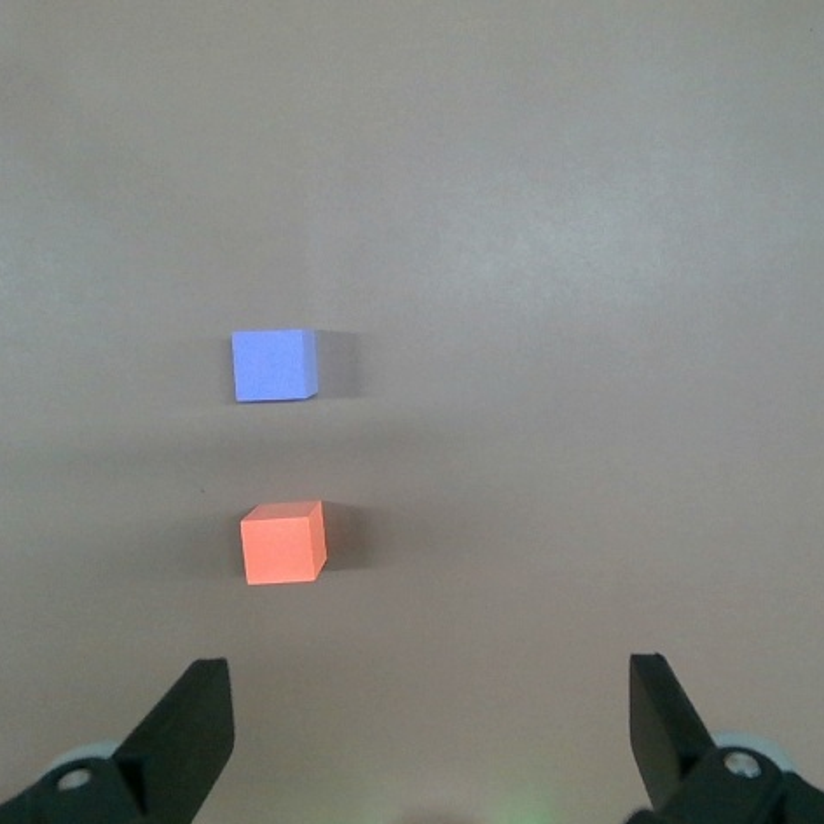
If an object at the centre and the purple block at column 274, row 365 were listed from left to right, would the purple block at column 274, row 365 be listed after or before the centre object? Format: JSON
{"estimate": "before"}
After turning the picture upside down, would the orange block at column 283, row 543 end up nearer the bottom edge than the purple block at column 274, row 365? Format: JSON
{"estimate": "no"}
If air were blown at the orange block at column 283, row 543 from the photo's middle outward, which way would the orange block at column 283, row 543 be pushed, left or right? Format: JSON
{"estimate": "left"}
